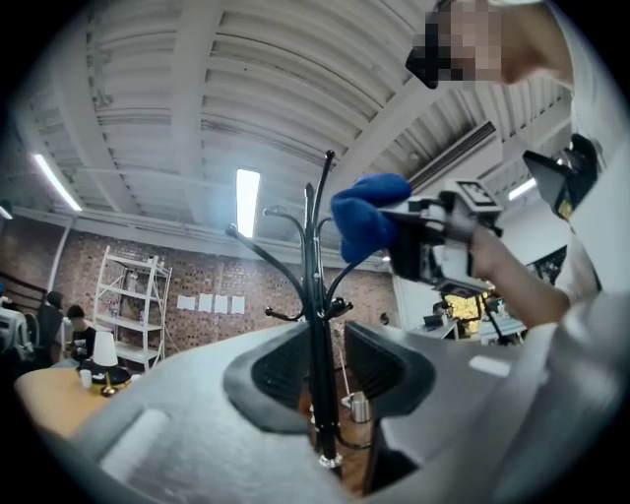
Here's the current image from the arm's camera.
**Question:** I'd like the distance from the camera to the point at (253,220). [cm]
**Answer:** about 154.2 centimeters

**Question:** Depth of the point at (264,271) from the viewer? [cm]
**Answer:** about 251.1 centimeters

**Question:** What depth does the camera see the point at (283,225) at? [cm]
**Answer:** about 260.5 centimeters

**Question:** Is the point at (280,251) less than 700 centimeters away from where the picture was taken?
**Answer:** yes

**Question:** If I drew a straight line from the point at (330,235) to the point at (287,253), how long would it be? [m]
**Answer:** about 0.933 meters

